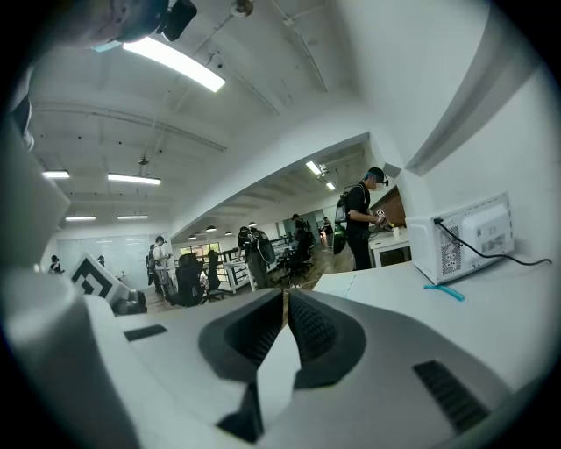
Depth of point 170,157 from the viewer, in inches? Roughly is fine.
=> Roughly 102 inches
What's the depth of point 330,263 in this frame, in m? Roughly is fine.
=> Roughly 3.62 meters
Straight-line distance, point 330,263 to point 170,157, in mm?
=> Roughly 5254 millimeters
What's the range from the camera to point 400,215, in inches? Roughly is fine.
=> Roughly 82 inches
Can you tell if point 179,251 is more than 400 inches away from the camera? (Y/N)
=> N
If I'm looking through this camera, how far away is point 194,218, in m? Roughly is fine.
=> Roughly 3.74 meters
